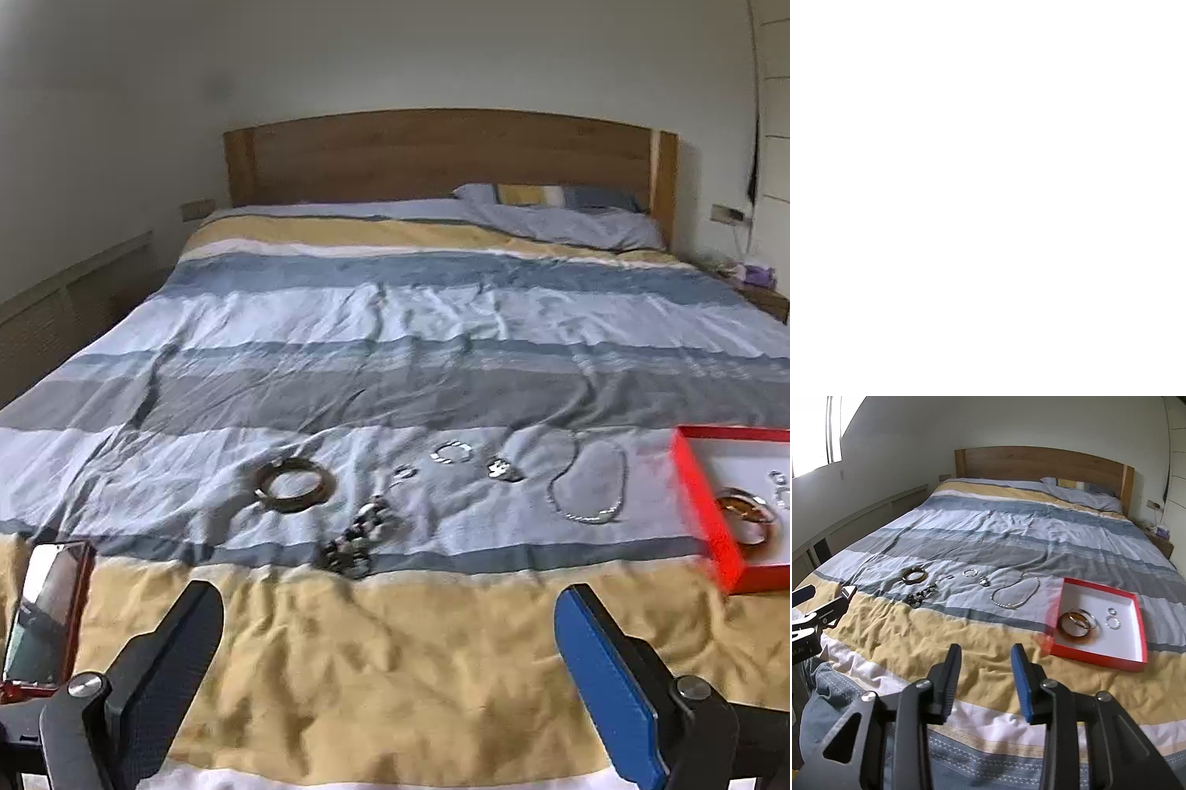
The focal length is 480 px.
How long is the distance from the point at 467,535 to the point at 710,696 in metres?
0.339

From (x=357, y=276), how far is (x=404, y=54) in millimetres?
1196

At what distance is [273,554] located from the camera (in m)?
0.373

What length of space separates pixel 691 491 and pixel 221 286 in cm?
111.7

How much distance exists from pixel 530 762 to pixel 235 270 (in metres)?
1.302

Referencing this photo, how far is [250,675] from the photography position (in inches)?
10.62

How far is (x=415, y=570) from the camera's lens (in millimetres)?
360

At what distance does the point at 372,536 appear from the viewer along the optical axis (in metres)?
0.396

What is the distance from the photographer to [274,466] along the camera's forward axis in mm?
474

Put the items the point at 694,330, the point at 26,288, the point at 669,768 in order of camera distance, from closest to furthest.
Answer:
the point at 669,768
the point at 694,330
the point at 26,288

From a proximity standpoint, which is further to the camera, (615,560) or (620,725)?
(615,560)

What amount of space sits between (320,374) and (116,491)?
1.054 ft

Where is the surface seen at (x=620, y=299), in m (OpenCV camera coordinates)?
(0.506, -0.229, 0.991)

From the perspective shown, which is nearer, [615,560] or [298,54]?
[615,560]

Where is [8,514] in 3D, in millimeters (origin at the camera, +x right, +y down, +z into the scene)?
(-442, 119, 405)

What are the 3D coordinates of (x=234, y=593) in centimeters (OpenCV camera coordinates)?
(-12.7, 15.3, 33.9)

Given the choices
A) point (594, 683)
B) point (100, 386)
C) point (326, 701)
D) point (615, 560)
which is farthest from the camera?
point (100, 386)

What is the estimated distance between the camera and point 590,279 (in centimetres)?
114.0

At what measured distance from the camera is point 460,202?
1.596m

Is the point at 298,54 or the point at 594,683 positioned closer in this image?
the point at 594,683

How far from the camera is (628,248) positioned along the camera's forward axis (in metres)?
1.495

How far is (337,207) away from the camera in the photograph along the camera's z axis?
5.232 ft

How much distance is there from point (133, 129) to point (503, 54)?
5.233 ft
